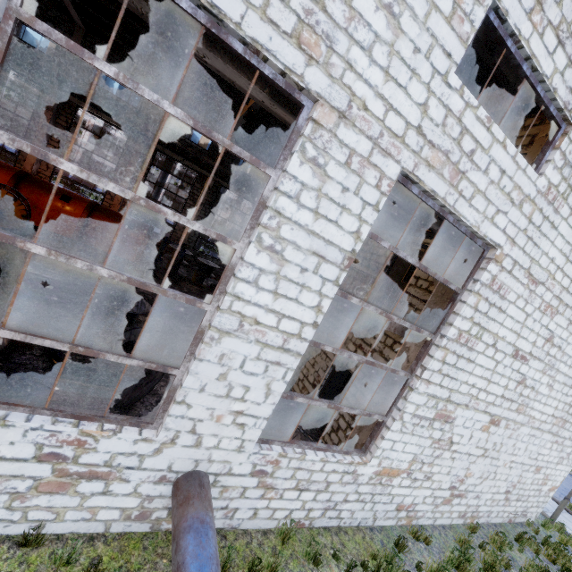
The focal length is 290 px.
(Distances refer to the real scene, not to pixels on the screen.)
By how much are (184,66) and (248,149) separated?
240 inches

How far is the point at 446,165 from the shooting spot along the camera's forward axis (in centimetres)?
454

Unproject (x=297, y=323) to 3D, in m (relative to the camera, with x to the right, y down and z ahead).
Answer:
(0.17, 0.59, 4.45)

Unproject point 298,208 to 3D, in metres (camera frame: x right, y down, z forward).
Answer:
(0.16, -1.05, 3.89)

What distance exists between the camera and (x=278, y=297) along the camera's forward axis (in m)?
4.20

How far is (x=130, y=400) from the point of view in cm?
628

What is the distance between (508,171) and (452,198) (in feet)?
4.20

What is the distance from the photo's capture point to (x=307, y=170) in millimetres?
3775

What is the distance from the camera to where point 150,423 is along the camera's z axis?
14.1 feet

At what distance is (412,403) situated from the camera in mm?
6094

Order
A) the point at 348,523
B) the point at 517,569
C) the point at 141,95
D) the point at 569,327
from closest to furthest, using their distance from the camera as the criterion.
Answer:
the point at 141,95, the point at 348,523, the point at 569,327, the point at 517,569

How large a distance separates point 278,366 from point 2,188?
12.6m

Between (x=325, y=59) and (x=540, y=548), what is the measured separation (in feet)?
49.2

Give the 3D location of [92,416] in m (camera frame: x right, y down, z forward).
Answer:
(-2.65, 1.80, 3.92)

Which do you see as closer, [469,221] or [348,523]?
[469,221]

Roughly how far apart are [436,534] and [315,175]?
32.6 feet

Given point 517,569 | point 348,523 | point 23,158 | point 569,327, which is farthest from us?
point 23,158

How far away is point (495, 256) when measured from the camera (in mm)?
5602

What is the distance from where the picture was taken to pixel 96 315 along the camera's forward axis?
9.14 m

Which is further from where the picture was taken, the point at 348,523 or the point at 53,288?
the point at 53,288

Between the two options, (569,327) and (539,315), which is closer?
(539,315)

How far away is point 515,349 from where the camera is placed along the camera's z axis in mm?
6867

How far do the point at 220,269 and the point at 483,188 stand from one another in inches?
763
